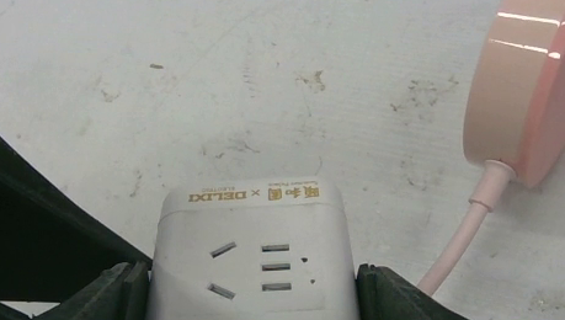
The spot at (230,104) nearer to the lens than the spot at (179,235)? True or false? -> False
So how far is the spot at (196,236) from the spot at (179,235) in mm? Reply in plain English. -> 5 mm
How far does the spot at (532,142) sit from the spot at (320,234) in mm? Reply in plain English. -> About 107 mm apart.
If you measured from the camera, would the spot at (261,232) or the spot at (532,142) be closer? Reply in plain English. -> The closer one is the spot at (261,232).
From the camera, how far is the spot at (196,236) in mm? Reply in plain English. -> About 148 mm from the camera.
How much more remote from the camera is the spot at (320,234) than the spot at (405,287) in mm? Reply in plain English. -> The spot at (320,234) is farther by 27 mm.
